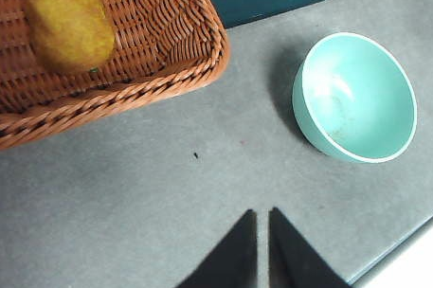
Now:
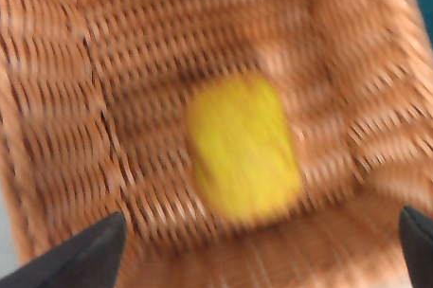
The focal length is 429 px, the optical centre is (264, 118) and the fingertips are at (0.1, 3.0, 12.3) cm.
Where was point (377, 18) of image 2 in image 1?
out of view
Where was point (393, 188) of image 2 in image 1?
[181, 54]
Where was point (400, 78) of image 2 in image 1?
out of view
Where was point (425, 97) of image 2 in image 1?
out of view
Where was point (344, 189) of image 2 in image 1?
[151, 68]
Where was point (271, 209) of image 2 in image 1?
[96, 60]
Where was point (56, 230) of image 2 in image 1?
out of view
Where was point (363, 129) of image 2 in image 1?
[159, 25]
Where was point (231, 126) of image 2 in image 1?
out of view
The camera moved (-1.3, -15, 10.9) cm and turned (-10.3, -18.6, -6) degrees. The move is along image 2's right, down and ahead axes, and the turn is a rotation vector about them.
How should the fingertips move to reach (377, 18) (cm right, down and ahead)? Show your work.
Same point in image 1: out of view, so can't triangulate
Depth ≈ 21.4 cm
Right of the camera = (x − centre x) × depth ÷ focal length = (377 − 264) × 21.4 ÷ 429 = 5.6 cm
Down from the camera = (y − centre y) × depth ÷ focal length = (18 − 118) × 21.4 ÷ 429 = -5.0 cm
From the fingertips = (right, down, depth) − fingertips = (5.6, -5.0, 21.4) − (0.1, 3.0, 12.3) = (5.5, -8.0, 9.1) cm
Is that point where the fingertips would close? no
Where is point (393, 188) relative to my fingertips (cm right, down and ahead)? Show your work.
Same point in image 1: (181, 54)
Lens distortion: small
Corrected for the turn = (181, 54) rotated by (10.3, 18.6, 6) degrees = (333, -29)
Parallax in y = -29 − 188 = -217 px
Pixels from centre = -29 − 118 = -147 px
Depth = (focal length × move down − pixels from centre × move ahead) ÷ parallax = (429 × (-15) − (-147) × 10.9) ÷ (-217) = (-6435 − (-1602.3)) ÷ (-217) = -4832.7 ÷ (-217) = 22.3 cm
Right of the camera = (x − centre x) × depth ÷ focal length = (393 − 264) × 22.3 ÷ 429 = 6.7 cm
Down from the camera = (y − centre y) × depth ÷ focal length = (188 − 118) × 22.3 ÷ 429 = 3.6 cm
From the fingertips = (right, down, depth) − fingertips = (6.7, 3.6, 22.3) − (0.1, 3.0, 12.3) = (6.6, 0.6, 10.0) cm
Is that point where the fingertips would close? no
